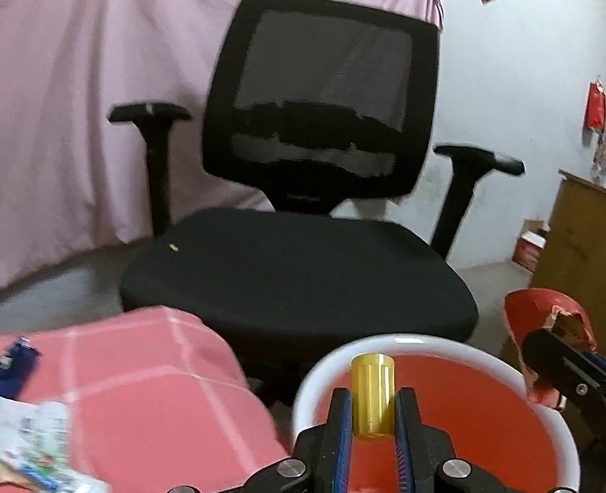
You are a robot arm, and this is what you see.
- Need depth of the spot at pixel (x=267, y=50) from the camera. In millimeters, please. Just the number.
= 678
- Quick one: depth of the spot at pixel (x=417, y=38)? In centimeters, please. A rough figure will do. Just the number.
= 67
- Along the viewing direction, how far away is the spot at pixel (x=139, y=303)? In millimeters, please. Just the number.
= 389
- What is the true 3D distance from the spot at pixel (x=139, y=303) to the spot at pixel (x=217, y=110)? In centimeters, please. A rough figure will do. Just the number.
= 45
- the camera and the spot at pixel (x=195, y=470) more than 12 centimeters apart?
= Yes.
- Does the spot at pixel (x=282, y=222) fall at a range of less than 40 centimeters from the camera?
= No.
